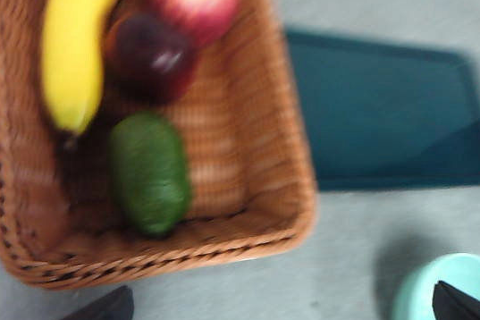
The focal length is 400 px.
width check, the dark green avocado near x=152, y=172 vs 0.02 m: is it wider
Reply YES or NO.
YES
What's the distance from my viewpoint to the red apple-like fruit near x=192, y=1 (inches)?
11.2 in
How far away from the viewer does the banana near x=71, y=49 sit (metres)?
0.267 m
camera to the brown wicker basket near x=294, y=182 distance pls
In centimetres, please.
29.5 cm
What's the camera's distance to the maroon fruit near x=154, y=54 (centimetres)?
26.8 cm
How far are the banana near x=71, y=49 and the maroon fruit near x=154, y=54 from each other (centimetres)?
5.4 cm
